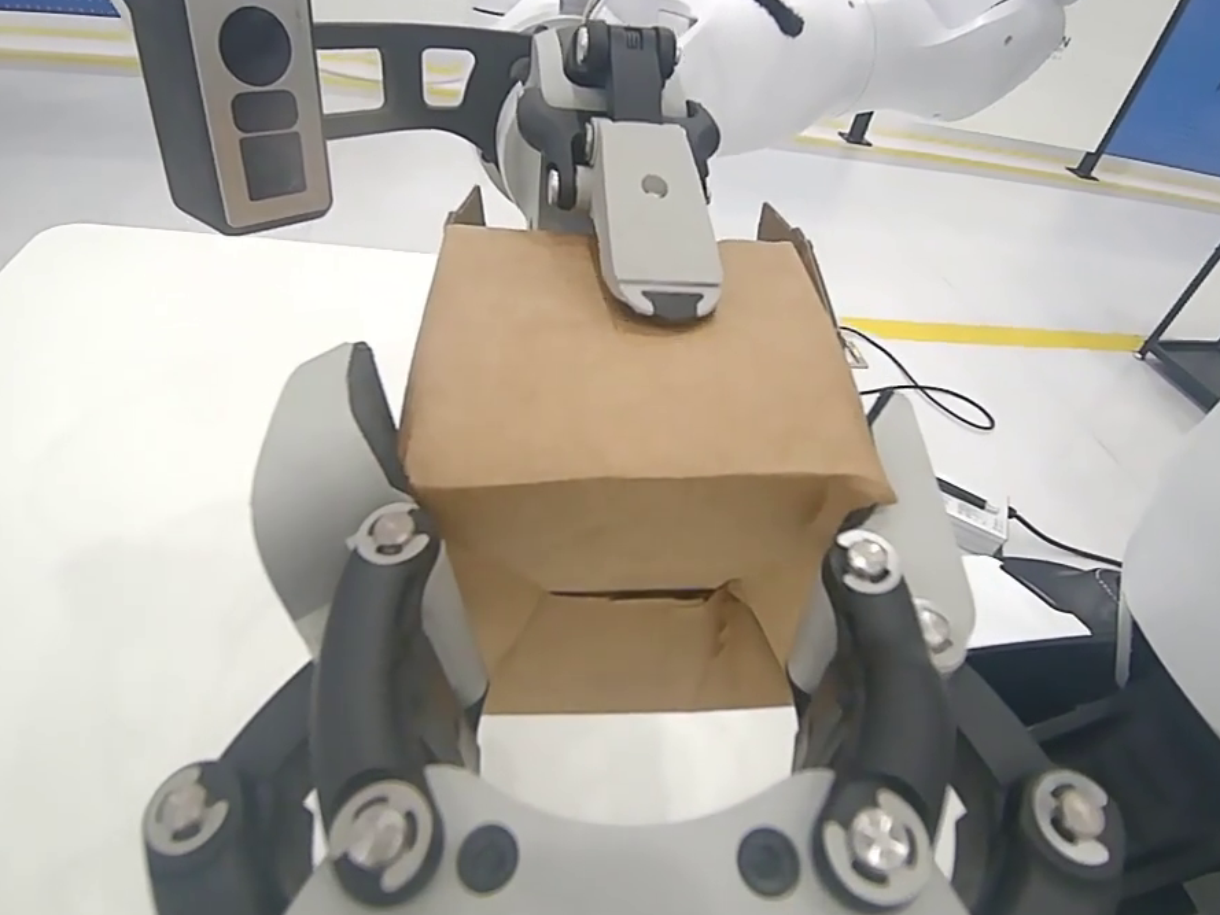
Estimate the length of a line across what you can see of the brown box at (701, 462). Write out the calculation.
True size ≈ 7.2 cm
Endpoints: (401, 462), (880, 462)
Size in pixels = 880 - 401 = 479 px
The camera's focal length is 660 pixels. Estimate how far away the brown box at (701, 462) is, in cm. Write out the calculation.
Distance = focal length × true size / size in pixels = 660 × 7.2 / 479 = 9.9 cm
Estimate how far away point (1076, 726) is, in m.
0.652
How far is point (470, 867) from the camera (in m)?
0.059
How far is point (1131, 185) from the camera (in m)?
3.491
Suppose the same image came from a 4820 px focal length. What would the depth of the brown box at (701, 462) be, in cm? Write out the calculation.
Distance = focal length × true size / size in pixels = 4820 × 7.2 / 479 = 72.5 cm
